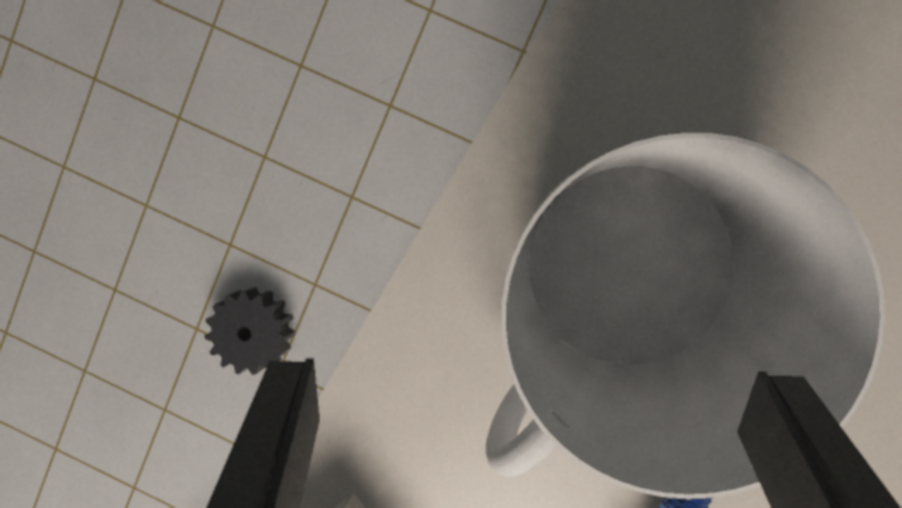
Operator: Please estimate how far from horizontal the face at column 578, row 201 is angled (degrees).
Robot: 0
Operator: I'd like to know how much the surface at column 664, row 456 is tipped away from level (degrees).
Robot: 88
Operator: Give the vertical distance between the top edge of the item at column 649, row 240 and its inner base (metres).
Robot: 0.104
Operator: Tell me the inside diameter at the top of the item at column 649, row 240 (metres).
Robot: 0.091
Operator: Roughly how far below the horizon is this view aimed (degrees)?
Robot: 81
